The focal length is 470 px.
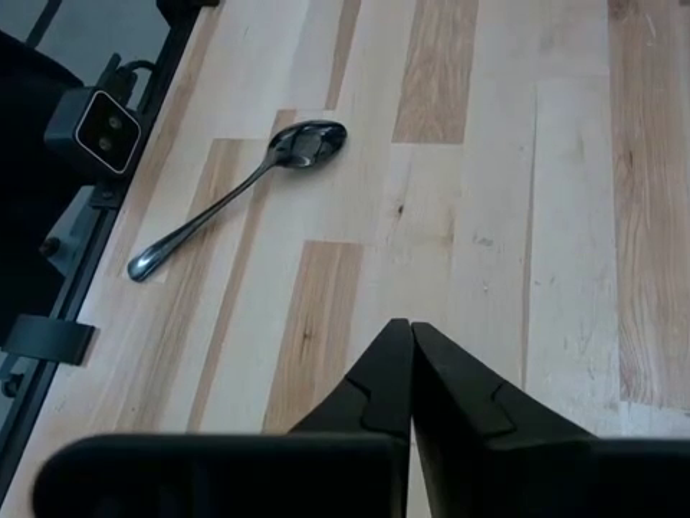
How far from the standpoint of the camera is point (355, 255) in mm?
278

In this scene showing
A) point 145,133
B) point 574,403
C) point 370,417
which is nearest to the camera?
point 370,417

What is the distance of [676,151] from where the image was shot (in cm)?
25.9

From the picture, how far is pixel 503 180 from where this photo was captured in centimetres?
27.6

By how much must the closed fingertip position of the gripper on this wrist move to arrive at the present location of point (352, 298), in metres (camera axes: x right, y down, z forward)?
(-0.011, 0.003, 0.160)

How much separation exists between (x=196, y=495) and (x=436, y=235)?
0.247 metres

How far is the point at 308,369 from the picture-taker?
0.257 m

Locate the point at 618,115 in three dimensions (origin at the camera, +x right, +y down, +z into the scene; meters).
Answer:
(0.168, -0.088, 0.276)

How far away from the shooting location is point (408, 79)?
1.058ft

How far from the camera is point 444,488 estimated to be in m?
0.074

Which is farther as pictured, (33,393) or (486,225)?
(33,393)

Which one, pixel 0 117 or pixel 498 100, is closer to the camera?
pixel 498 100

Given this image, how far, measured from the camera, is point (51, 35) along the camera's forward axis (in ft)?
5.899

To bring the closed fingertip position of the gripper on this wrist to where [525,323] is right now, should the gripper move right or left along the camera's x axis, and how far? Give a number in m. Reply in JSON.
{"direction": "right", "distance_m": 0.079}

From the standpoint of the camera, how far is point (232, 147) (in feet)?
1.091

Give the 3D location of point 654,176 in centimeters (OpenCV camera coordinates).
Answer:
(17.7, -4.7, 25.6)

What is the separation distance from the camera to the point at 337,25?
359 mm

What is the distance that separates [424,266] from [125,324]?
187mm

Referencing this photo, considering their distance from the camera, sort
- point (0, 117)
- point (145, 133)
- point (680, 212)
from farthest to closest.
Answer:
point (0, 117)
point (145, 133)
point (680, 212)

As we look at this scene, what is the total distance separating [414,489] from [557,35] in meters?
0.300

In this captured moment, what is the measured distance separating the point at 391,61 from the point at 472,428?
0.318 meters

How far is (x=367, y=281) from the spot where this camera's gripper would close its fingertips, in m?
0.162

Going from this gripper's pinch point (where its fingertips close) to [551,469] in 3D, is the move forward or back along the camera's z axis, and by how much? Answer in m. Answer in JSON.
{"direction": "back", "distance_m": 0.068}

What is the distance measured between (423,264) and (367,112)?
119 millimetres

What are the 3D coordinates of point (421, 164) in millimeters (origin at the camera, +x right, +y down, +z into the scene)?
(49, -59, 293)

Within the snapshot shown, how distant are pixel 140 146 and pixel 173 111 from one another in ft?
0.122

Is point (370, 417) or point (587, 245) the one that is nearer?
point (370, 417)
